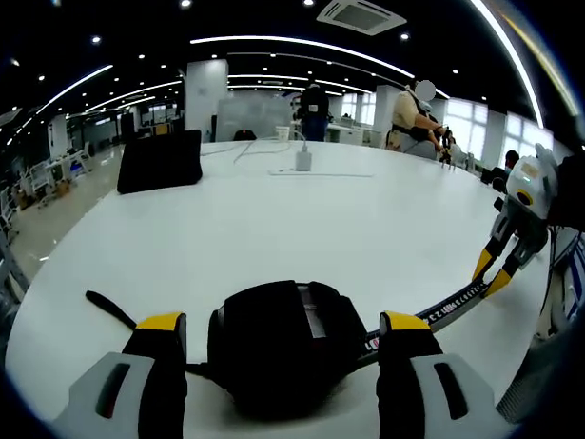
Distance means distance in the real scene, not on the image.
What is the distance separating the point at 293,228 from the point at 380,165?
0.626m

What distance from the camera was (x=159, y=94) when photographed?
3847 mm

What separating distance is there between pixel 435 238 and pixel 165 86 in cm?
624.5

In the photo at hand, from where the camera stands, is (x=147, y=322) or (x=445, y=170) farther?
(x=445, y=170)

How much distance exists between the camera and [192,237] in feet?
0.848

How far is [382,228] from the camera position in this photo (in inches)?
12.46

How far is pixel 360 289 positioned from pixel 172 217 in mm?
306

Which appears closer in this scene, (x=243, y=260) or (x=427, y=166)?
(x=243, y=260)

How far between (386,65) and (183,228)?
532.0 centimetres

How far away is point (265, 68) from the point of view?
466.2 centimetres

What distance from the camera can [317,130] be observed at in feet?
8.809

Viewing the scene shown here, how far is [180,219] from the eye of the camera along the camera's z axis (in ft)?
0.972

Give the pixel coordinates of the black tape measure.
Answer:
[285, 348]

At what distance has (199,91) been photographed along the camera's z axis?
153.63 inches

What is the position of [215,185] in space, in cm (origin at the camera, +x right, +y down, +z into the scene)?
(-17.5, -7.8, 43.0)

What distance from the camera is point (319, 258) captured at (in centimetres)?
24.3

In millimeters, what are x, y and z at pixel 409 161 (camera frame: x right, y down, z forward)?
(683, -340, 1001)

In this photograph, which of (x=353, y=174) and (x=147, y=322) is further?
(x=353, y=174)
